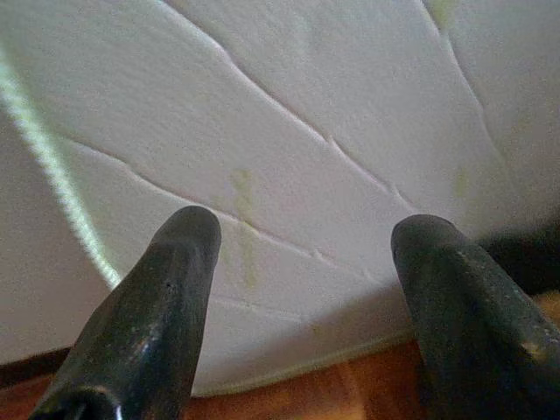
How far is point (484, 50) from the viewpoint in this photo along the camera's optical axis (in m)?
0.310

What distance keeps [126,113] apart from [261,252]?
22.1 cm

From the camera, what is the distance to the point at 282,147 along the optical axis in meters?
0.330

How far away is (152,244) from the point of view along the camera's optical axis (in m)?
0.077

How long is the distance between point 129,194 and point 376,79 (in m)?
0.245

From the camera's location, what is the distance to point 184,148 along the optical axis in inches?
12.04

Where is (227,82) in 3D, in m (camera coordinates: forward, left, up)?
(0.273, 0.042, 0.101)

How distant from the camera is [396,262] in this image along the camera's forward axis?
3.98 inches

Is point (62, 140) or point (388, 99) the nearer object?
point (62, 140)

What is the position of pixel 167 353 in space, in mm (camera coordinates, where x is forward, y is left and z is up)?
(61, 20, -24)

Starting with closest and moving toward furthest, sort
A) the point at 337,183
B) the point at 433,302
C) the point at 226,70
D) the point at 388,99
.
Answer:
the point at 433,302, the point at 226,70, the point at 388,99, the point at 337,183

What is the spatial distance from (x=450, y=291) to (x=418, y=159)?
34.5 centimetres

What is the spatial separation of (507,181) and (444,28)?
0.864 feet

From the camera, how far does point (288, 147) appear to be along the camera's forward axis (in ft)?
1.087

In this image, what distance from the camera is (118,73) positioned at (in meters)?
0.252

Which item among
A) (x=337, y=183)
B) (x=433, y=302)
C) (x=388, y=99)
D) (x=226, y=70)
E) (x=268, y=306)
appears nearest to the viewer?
(x=433, y=302)

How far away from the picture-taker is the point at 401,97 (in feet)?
1.060

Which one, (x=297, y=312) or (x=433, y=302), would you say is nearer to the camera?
(x=433, y=302)

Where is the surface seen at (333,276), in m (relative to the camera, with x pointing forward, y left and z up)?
(0.506, -0.075, -0.091)

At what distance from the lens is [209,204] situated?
0.358 metres

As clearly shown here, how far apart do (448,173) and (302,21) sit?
26.2 cm

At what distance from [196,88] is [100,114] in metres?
0.076

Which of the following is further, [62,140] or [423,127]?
[423,127]
